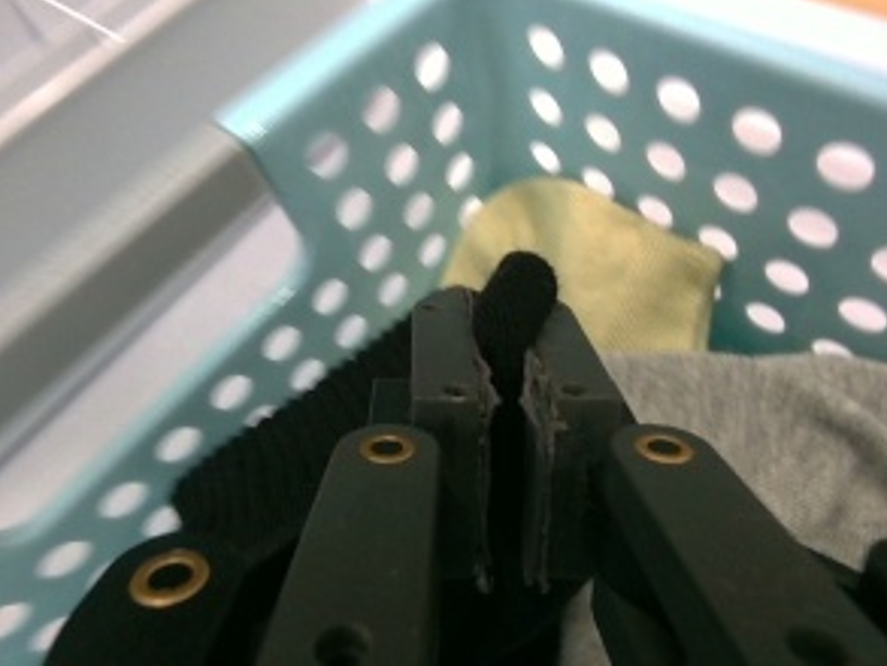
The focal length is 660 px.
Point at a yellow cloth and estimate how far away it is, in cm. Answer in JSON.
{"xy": [616, 264], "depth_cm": 14.5}
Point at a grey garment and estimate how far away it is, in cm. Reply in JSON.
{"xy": [837, 425], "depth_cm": 9.3}
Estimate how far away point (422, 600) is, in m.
0.050
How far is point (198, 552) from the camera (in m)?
0.058
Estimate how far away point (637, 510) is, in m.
0.063
